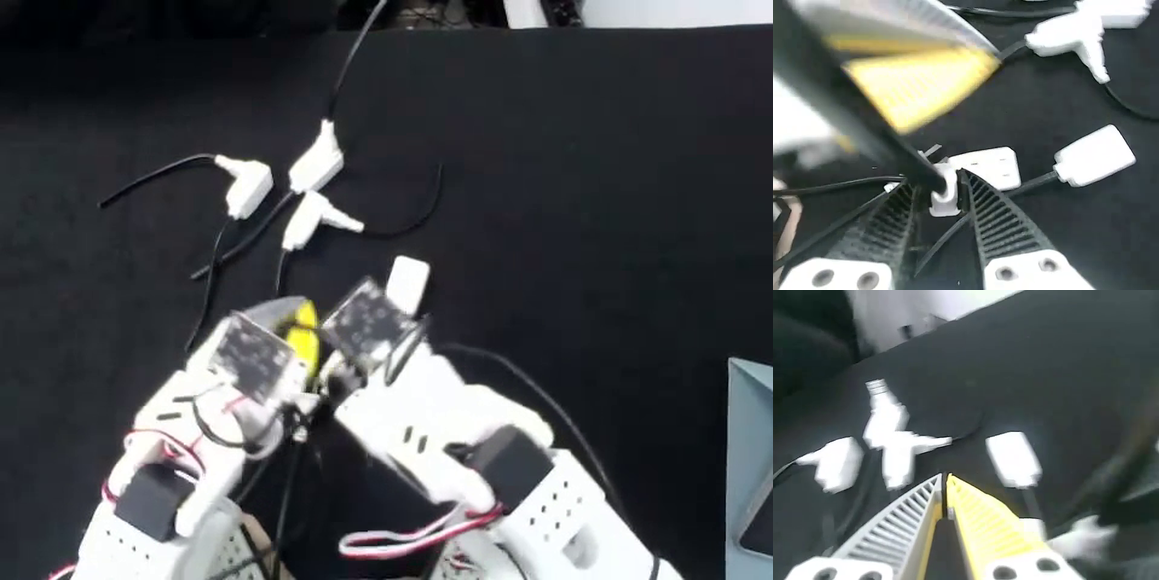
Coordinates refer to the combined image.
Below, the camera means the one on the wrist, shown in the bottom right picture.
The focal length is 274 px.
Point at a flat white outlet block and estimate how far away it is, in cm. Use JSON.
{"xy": [1013, 458], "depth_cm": 24.7}
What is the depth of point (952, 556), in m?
0.216
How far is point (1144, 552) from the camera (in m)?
0.197
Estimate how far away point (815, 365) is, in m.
0.429
